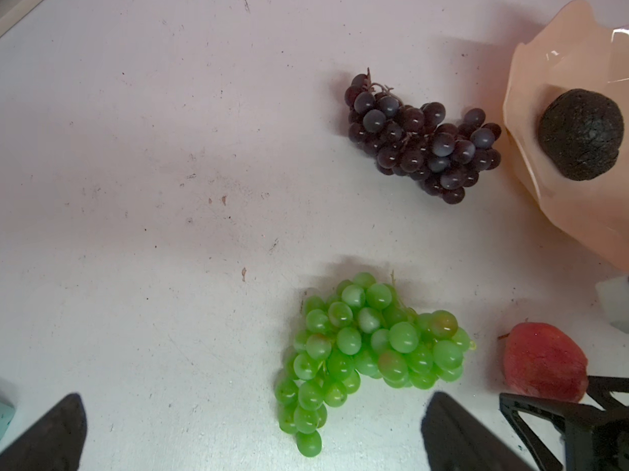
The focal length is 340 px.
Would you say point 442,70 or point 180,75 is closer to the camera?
point 180,75

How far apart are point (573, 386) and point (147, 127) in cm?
39.7

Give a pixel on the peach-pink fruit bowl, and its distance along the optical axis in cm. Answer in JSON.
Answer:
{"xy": [585, 217], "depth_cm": 39.8}

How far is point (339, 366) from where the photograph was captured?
0.258 metres

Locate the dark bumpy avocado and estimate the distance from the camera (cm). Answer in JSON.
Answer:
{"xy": [580, 134], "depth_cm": 37.6}

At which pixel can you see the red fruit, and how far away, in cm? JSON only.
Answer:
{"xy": [546, 362], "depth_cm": 31.3}

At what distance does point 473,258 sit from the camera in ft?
1.176

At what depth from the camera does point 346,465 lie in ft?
0.940

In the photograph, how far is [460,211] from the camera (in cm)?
36.5

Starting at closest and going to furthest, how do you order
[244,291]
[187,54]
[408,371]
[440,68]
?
[408,371] → [244,291] → [187,54] → [440,68]

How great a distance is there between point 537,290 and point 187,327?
1.080 feet

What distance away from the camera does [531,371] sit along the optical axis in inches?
12.41

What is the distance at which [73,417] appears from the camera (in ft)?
0.269

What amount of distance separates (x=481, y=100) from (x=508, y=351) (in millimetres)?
239

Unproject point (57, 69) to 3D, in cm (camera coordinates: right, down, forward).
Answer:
(-23.1, -14.1, 26.5)

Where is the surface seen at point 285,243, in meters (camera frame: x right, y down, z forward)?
(-0.027, 0.006, 0.303)

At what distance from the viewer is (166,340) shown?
0.844ft

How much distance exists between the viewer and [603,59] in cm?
41.6

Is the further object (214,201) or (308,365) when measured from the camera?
(214,201)

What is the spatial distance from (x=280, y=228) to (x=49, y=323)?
0.200m
